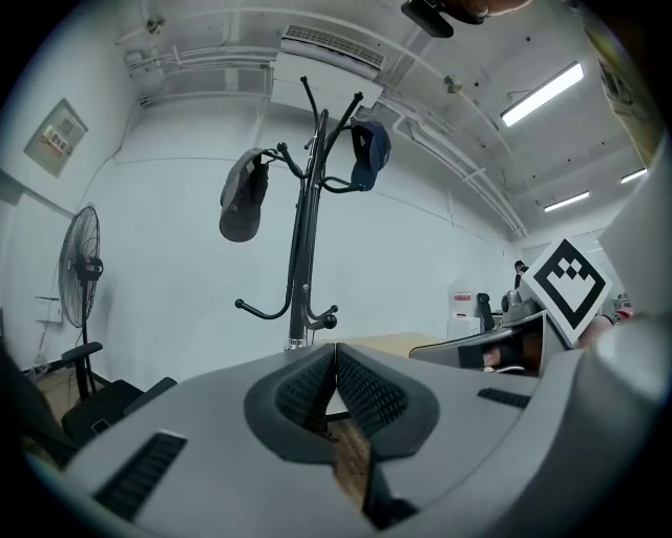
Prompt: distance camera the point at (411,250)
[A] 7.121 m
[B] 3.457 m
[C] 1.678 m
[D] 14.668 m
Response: C

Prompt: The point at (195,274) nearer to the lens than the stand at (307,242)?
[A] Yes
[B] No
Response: B

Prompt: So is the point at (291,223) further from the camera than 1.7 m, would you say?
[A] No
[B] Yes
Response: A

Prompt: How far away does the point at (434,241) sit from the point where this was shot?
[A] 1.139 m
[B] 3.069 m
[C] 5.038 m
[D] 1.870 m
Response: D

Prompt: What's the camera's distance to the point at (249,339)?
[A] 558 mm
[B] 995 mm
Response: B

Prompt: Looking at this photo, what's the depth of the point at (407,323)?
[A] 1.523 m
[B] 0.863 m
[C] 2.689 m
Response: A

